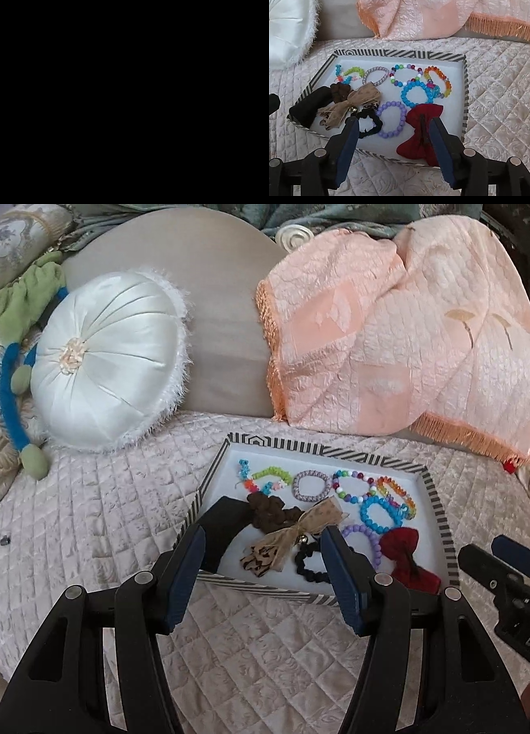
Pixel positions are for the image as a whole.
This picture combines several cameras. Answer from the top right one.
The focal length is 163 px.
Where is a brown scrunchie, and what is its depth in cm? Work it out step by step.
Pixel: (340, 91)
Opposite edges: (331, 94), (351, 89)
Apparent span = √((351 - 331)² + (94 - 89)²) = 21 px
Physical span ≈ 4.3 cm
Distance from the camera = focal length × physical span / apparent span = 163 × 4.3 / 21 = 33.4 cm
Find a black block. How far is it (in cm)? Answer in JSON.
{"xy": [311, 107], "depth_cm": 30.1}
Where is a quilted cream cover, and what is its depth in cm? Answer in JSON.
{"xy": [522, 103], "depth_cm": 23.7}
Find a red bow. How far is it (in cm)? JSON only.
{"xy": [417, 130], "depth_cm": 24.5}
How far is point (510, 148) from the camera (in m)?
0.193
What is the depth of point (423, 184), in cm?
19.4
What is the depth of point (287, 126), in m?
0.318
